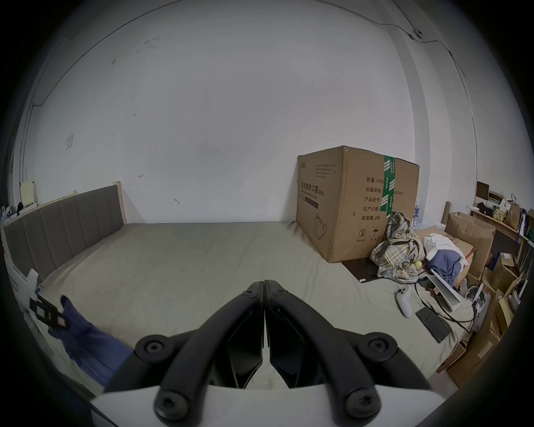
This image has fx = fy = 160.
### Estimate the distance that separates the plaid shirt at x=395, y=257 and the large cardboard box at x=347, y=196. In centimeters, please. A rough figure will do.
About 32 cm.

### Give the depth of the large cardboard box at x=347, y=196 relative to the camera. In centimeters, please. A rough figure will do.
About 57 cm.

